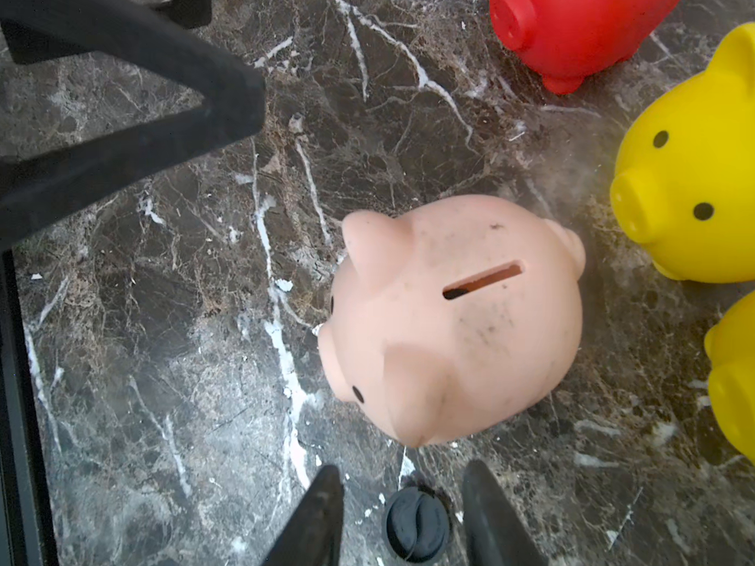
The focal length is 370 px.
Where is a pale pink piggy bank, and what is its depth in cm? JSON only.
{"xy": [451, 332], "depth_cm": 12.7}
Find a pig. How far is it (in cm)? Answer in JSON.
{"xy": [579, 3], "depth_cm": 19.6}
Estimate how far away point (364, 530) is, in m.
0.20
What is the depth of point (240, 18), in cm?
31.9
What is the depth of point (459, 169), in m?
0.26
